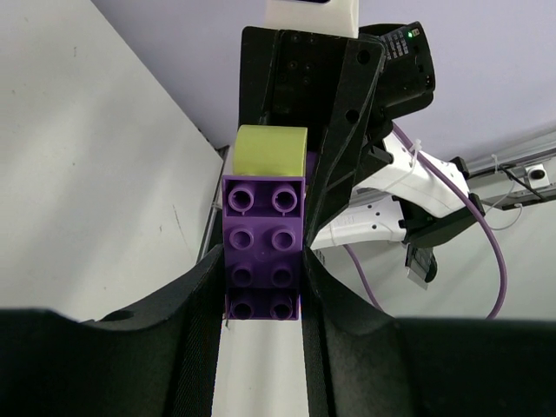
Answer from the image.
What's the depth to the spot at column 505, row 92? Reply in plain English.
Answer:
The camera is 67.0 cm from the spot at column 505, row 92.
Estimate the distance between the camera and the spot at column 449, row 307. Reply in plain English.
Answer:
I'd say 154.7 cm.
Work out how far the spot at column 466, row 299 is from the camera's viewpoint. Reply in plain English.
Answer:
Estimated at 148.1 cm.
how far between the spot at column 466, row 299 and the spot at column 505, row 92
Reply in plain English.
Answer:
About 109.2 cm.
Along the viewing direction, how far away is the spot at column 321, row 208? Reply in plain English.
Answer:
About 19.1 cm from the camera.
Work out whether the spot at column 237, row 170 or the spot at column 142, row 194 is the more distant one. Reply in plain English.
Answer:
Looks like the spot at column 142, row 194.
Please tell me the depth of the spot at column 542, row 161 as seen from the camera. Reply in plain English.
Answer:
74.5 cm from the camera.
